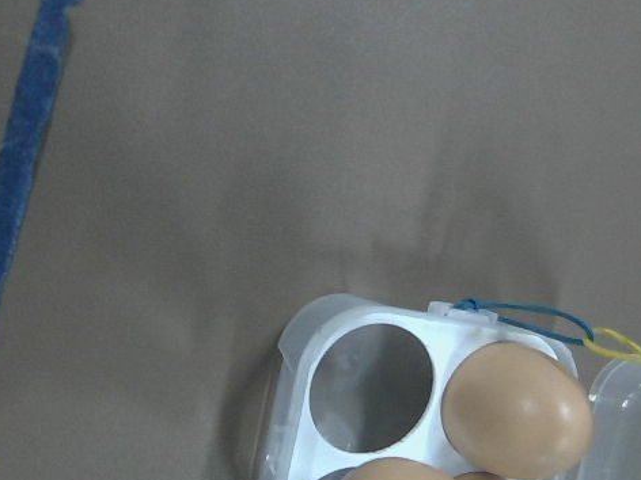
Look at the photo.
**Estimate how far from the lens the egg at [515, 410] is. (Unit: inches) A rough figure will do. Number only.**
8

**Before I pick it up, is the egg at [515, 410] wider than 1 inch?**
yes

